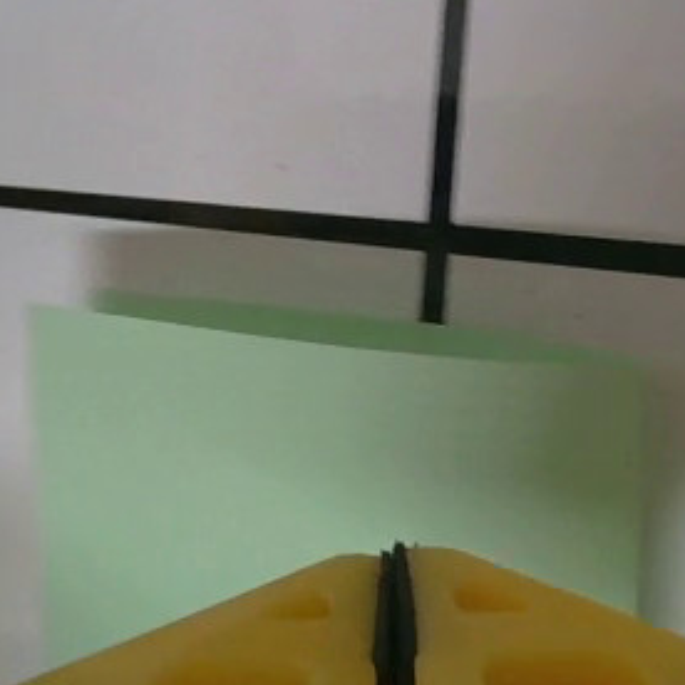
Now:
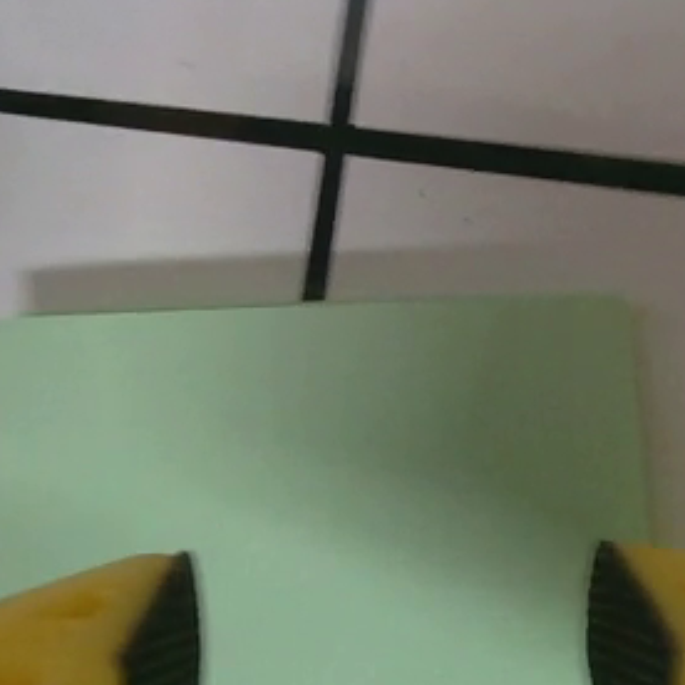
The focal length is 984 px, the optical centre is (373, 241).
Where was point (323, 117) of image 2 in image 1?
[422, 216]
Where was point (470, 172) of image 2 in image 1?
[575, 268]
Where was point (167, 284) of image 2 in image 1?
[277, 383]
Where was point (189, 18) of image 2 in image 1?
[278, 120]
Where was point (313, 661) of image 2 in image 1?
out of view
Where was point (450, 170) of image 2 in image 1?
[554, 266]
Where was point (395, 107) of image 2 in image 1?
[494, 205]
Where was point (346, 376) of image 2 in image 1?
[463, 471]
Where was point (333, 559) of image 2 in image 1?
hidden
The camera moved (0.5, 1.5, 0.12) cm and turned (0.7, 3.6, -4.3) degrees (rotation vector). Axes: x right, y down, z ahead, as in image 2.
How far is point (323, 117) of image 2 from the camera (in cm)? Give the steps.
Match in image 1: (422, 216)
Lens distortion: small
With the camera's turn undone = (422, 216) rotated by (-0.7, -3.6, 4.3) degrees = (361, 229)
Disparity in y = 229 − 117 = 112 px
Pixels from centre = 229 − 241 = -12 px
Depth = (focal length × move down − pixels from centre × move ahead) ÷ disparity = (984 × 1.5 − (-12) × 0.12) ÷ 112 = (1476 − (-1.44)) ÷ 112 = 1477.44 ÷ 112 = 13.2 cm
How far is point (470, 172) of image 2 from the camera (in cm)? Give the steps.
Match in image 1: (575, 268)
Lens distortion: small
With the camera's turn undone = (575, 268) rotated by (-0.7, -3.6, 4.3) degrees = (508, 292)
Disparity in y = 292 − 172 = 120 px
Pixels from centre = 292 − 241 = 51 px
Depth = (focal length × move down − pixels from centre × move ahead) ÷ disparity = (984 × 1.5 − 51 × 0.12) ÷ 120 = (1476 − 6.12) ÷ 120 = 1469.88 ÷ 120 = 12.2 cm
